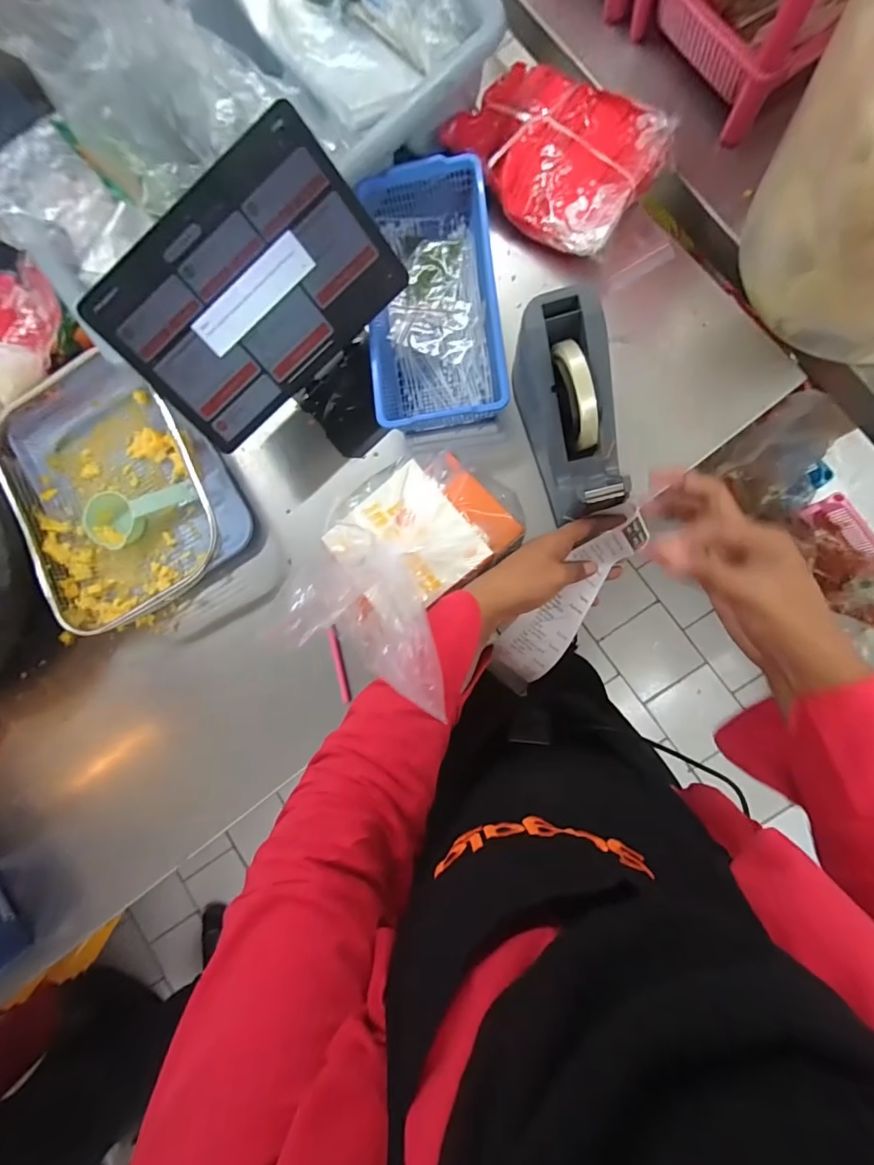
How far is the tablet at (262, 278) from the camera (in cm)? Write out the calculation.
Endpoints: (162, 216), (384, 434)
Physical size ≈ 28.3 cm
Apparent size = √((384 - 162)² + (434 - 216)²) = 311 px
Focal length ≈ 460 px
Depth = focal length · physical size / apparent size = 460 · 28.3 / 311 = 41.9 cm
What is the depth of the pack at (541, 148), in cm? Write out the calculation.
Endpoints: (444, 124), (604, 246)
Physical size ≈ 20.7 cm
Apparent size = √((604 - 444)² + (246 - 124)²) = 201 px
Depth = focal length · physical size / apparent size = 460 · 20.7 / 201 = 47.4 cm
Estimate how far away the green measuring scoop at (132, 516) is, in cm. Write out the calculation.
Endpoints: (82, 515), (198, 498)
Physical size ≈ 13.6 cm
Apparent size = √((198 - 82)² + (515 - 498)²) = 117 px
Depth = focal length · physical size / apparent size = 460 · 13.6 / 117 = 53.5 cm
